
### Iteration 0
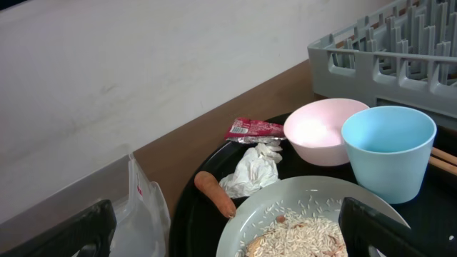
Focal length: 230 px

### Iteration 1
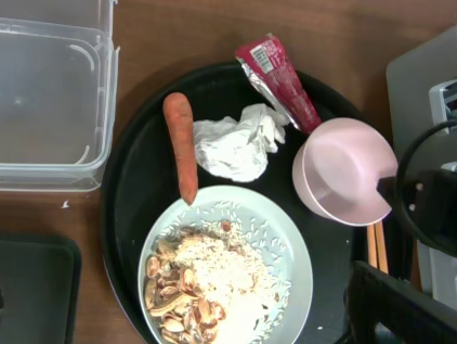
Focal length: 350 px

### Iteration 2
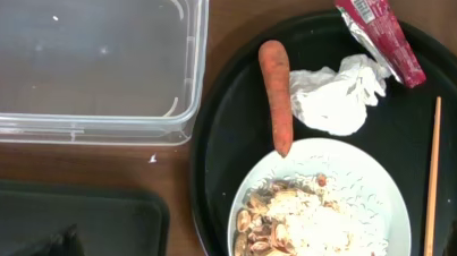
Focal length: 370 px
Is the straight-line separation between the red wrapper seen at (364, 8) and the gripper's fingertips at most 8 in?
no
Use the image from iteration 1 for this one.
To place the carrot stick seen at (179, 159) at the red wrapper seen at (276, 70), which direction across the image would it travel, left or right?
right
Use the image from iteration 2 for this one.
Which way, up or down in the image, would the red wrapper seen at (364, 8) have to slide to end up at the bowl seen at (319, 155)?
down
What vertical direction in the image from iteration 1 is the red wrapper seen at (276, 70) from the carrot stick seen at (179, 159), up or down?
up
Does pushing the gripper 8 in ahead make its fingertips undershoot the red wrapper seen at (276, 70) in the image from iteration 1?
yes
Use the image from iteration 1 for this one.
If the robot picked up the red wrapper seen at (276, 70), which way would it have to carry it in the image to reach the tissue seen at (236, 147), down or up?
down
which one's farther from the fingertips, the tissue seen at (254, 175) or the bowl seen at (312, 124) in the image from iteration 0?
the bowl
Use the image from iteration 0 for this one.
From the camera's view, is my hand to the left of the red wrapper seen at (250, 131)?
yes
